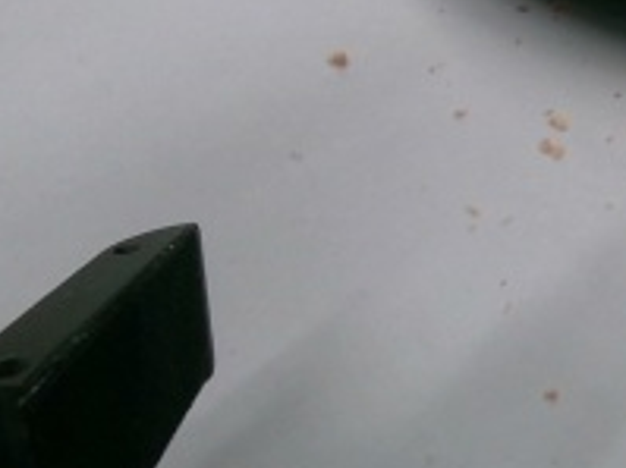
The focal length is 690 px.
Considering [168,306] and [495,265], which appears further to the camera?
[495,265]

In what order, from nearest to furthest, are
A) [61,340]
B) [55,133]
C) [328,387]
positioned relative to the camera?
[61,340]
[328,387]
[55,133]

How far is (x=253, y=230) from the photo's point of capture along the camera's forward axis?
0.142 m

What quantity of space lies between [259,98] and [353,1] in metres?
0.039

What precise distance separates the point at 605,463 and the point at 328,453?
0.155 feet

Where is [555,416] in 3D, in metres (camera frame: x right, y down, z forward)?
(0.043, 0.032, 0.116)

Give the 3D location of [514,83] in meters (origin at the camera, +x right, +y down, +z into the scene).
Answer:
(0.047, -0.036, 0.155)

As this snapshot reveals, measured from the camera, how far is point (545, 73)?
0.156m

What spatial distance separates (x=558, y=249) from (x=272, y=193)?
0.060 metres

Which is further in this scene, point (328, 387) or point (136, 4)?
point (136, 4)

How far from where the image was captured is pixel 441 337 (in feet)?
0.413

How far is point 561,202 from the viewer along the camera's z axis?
0.138 m

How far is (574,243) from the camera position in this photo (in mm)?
132

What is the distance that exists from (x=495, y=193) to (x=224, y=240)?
56mm

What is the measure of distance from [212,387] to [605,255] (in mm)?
79

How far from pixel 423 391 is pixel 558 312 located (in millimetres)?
30

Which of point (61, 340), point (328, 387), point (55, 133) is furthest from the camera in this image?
point (55, 133)

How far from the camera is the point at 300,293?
0.133 meters

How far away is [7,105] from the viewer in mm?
164

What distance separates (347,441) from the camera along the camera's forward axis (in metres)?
0.118

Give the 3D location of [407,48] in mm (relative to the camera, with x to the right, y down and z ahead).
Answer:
(23, -45, 163)

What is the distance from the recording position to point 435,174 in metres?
0.144

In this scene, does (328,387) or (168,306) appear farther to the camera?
(328,387)
